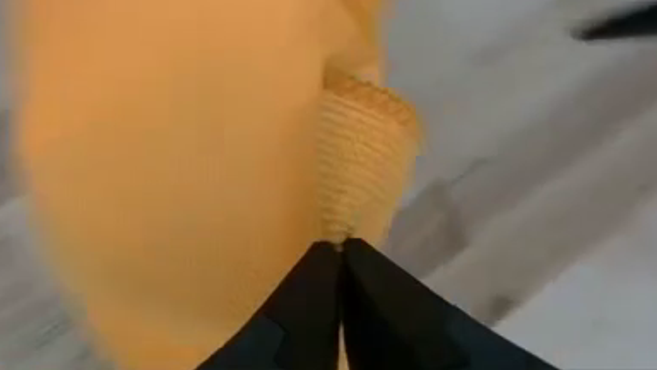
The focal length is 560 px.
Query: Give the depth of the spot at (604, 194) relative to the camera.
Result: 12.9 inches or so.
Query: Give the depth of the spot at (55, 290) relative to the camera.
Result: 8.9 inches or so.
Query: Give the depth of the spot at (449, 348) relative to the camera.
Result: 2.6 inches or so.
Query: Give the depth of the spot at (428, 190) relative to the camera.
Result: 11.4 inches or so.
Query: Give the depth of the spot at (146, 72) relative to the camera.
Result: 9.1 inches or so.
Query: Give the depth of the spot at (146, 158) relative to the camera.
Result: 9.2 inches or so.
